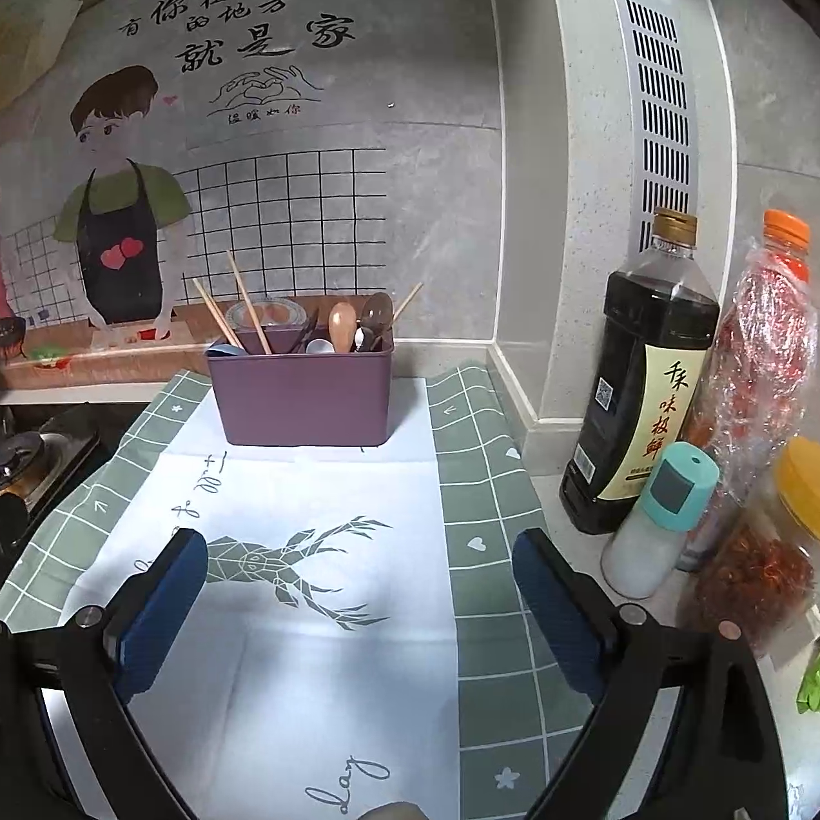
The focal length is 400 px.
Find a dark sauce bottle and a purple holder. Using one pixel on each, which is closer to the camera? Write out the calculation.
Dark sauce bottle: pixel (660, 303), depth ≈ 18.7 cm
Purple holder: pixel (277, 399), depth ≈ 38.8 cm
Depths: 18.7 < 38.8
Answer: dark sauce bottle
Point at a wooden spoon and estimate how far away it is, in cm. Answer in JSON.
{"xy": [341, 314], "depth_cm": 40.5}
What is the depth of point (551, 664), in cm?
19.2
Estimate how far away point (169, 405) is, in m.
0.480
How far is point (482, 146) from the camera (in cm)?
37.7
